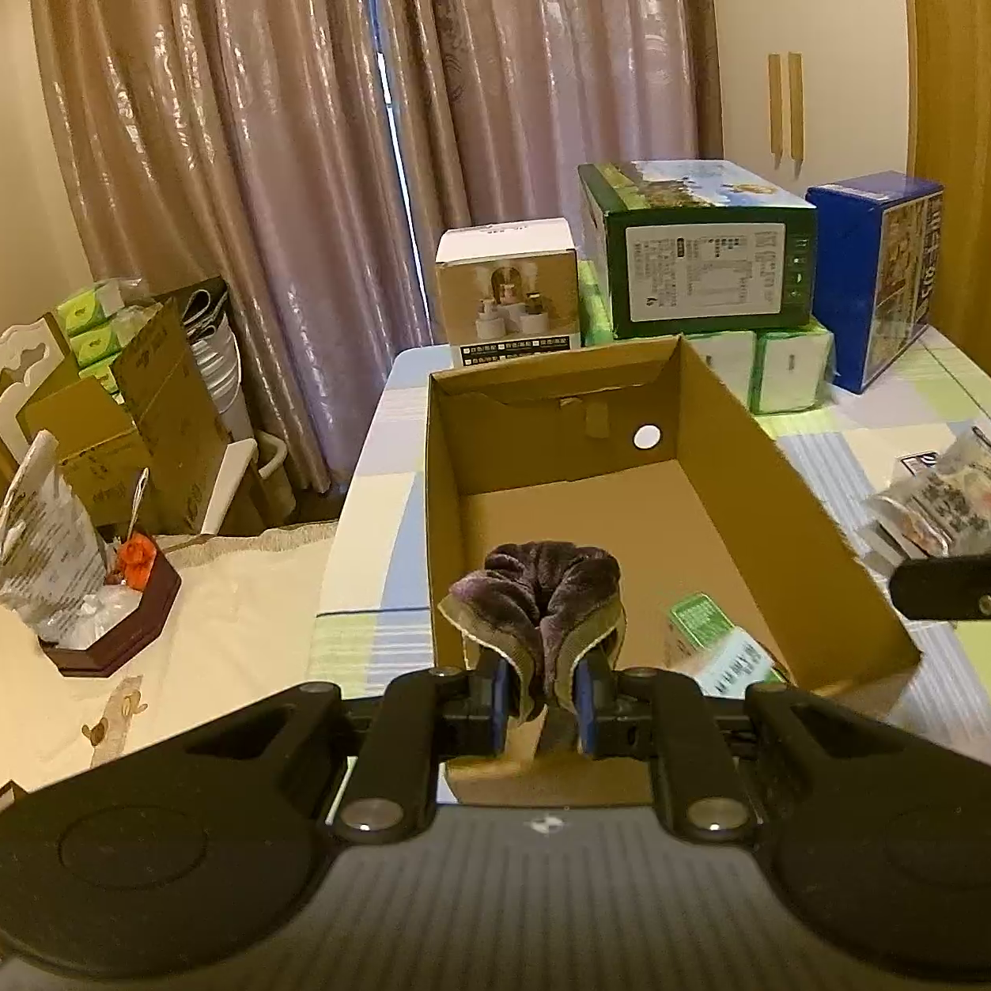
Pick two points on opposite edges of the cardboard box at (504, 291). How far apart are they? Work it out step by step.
True size ≈ 13.2 cm
Edge pixels: (439, 300), (577, 283)
Size in pixels = sqrt((577 - 439)^2 + (300 - 283)^2) = 139 px
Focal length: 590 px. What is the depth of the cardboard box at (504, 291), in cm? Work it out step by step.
Depth = focal length * true size / size in pixels = 590 * 13.2 / 139 = 56.0 cm
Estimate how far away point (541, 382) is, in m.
0.469
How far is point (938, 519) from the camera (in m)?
0.155
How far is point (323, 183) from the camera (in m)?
1.298
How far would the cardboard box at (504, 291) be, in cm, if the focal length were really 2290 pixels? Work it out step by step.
Depth = focal length * true size / size in pixels = 2290 * 13.2 / 139 = 217.5 cm
